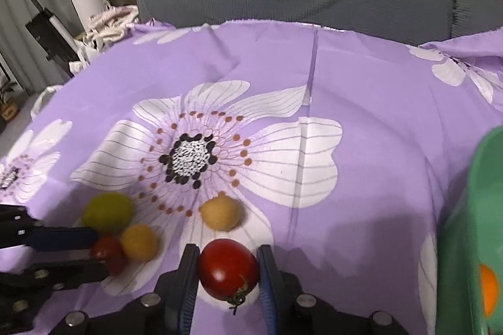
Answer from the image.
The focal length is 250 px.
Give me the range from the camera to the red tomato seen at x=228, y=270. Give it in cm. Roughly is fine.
10 cm
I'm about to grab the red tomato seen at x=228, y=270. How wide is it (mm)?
29 mm
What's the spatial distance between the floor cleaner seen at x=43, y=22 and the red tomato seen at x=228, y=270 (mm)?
1455 mm
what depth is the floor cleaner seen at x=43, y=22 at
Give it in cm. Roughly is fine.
79 cm
